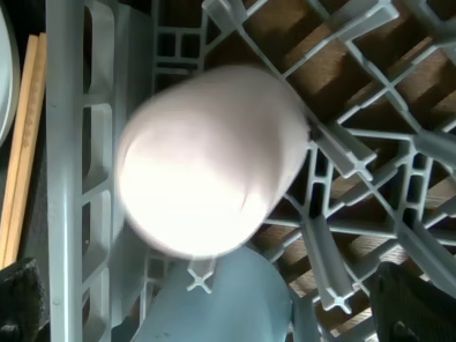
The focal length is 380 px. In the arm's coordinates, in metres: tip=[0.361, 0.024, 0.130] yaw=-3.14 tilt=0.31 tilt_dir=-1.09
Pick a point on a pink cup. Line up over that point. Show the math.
Pink cup: at (210, 160)
Where the gripper would land: (214, 232)
Gap right in the picture ≈ -0.002 m
Gap up in the picture ≈ 0.025 m
Picture right, in the arm's axes = (cos(yaw), sin(yaw)) = (cos(-3.14), sin(-3.14)) = (-1.000, -0.002)
Picture up, in the arm's axes = (-sin(yaw), cos(yaw)) = (0.002, -1.000)
Move = gap right * picture right + gap up * picture up = -0.002 * (-1.000, -0.002) + 0.025 * (0.002, -1.000) = (0.002, -0.025) m
New position = tip + move = (0.361, 0.024) + (0.002, -0.025) = (0.363, -0.001) m
Length of the move = sqrt(0.002^2 + (-0.025)^2) = 0.025 m
Lined up to begin with (within 0.02 m)? 0.025 >= 0.02, so no
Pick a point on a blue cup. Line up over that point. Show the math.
Blue cup: at (229, 304)
Where the gripper would land: (214, 232)
Gap right in the picture ≈ 0.003 m
Gap up in the picture ≈ -0.049 m
Picture right, in the arm's axes = (cos(yaw), sin(yaw)) = (cos(-3.14), sin(-3.14)) = (-1.000, -0.002)
Picture up, in the arm's axes = (-sin(yaw), cos(yaw)) = (0.002, -1.000)
Move = gap right * picture right + gap up * picture up = 0.003 * (-1.000, -0.002) + (-0.049) * (0.002, -1.000) = (-0.003, 0.049) m
New position = tip + move = (0.361, 0.024) + (-0.003, 0.049) = (0.358, 0.073) m
Length of the move = sqrt((-0.003)^2 + 0.049^2) = 0.049 m
Lined up to begin with (within 0.02 m)? 0.049 >= 0.02, so no
